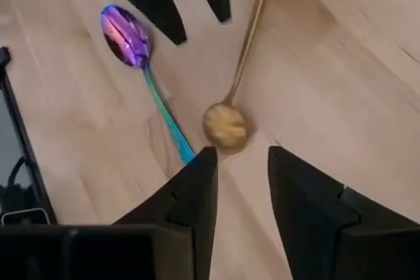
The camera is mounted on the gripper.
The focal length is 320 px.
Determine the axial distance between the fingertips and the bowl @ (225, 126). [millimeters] 132 millimeters.
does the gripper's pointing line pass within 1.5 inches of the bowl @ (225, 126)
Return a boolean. false
